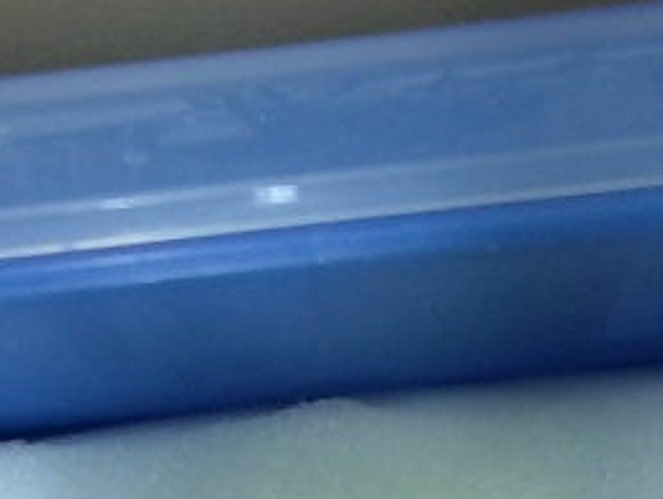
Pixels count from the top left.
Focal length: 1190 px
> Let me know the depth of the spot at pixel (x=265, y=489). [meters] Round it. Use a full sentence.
Relative to the camera, the spot at pixel (x=265, y=489) sits at a depth of 0.19 m.
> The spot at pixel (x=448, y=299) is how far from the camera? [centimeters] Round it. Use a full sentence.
The camera is separated from the spot at pixel (x=448, y=299) by 16 cm.
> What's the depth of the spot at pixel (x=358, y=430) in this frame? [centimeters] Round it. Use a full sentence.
In camera coordinates, the spot at pixel (x=358, y=430) has a depth of 19 cm.
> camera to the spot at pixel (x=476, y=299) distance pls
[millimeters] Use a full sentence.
The spot at pixel (x=476, y=299) lies at roughly 164 mm from the camera.
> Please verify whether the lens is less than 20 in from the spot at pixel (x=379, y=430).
Yes.
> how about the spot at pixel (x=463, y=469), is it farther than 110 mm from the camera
Yes.
